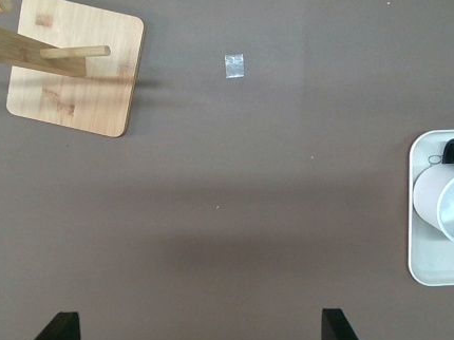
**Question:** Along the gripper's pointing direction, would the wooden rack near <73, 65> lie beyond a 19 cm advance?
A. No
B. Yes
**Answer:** B. Yes

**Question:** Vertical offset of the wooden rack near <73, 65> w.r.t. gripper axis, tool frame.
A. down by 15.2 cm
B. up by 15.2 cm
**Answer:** B. up by 15.2 cm

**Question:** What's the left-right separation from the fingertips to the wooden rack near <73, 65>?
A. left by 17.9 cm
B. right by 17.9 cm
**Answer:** A. left by 17.9 cm

